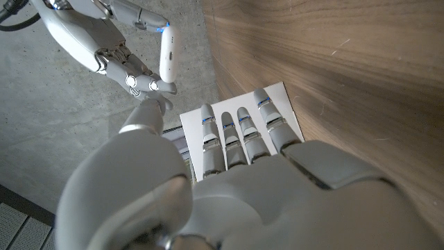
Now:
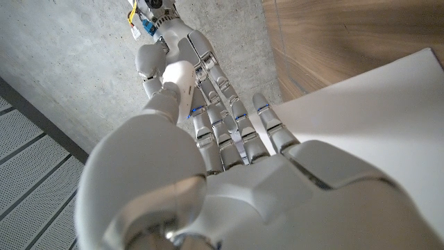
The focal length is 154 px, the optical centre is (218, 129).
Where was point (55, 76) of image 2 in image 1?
out of view
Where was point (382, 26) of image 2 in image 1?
[269, 63]
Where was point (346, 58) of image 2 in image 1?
[255, 77]
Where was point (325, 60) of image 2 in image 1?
[245, 76]
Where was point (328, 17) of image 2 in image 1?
[246, 47]
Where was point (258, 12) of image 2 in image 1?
[200, 21]
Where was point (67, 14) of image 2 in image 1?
out of view
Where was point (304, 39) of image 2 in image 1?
[233, 56]
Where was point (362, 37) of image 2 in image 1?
[261, 66]
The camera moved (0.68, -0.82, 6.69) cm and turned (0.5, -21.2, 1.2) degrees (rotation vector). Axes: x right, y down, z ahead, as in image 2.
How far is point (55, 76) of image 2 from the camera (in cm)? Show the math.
In image 1: out of view, so can't triangulate
Estimated depth ≈ 92.7 cm
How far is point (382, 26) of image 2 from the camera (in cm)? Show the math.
In image 1: (269, 63)
Lens distortion: small, but non-square pixels can throw off triangulation
Estimated depth ≈ 18.7 cm
